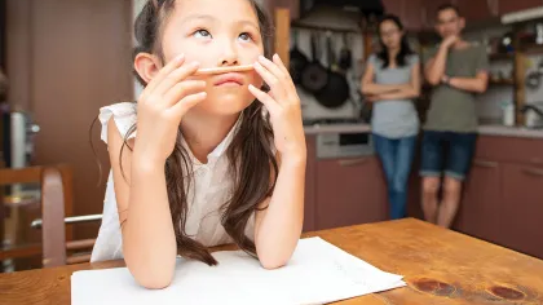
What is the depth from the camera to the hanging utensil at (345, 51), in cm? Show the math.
Edges: (346, 32), (343, 71)
Actual size across the view ≈ 32.7 cm
Apparent size = √((346 − 343)² + (71 − 32)²) = 39 px
Focal length ≈ 450 px
Depth = focal length × actual size / apparent size = 450 × 32.7 / 39 = 377.3 cm
